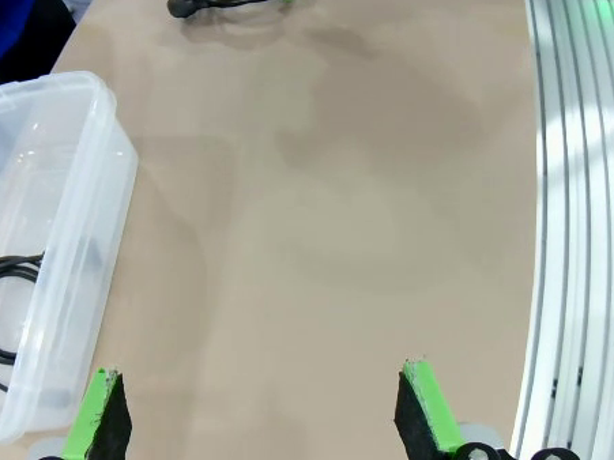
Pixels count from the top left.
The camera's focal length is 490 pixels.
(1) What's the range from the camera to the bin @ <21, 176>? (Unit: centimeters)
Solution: That's 50.0 centimeters.
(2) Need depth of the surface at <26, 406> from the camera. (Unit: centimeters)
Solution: It's 29.8 centimeters away.
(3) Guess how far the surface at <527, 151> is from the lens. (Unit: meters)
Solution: That's 0.430 meters.
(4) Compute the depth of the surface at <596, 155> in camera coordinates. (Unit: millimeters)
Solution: It's about 572 millimeters away.
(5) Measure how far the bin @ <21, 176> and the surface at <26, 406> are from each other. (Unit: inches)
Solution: Around 12.1 inches.
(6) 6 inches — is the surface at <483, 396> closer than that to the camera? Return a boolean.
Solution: False
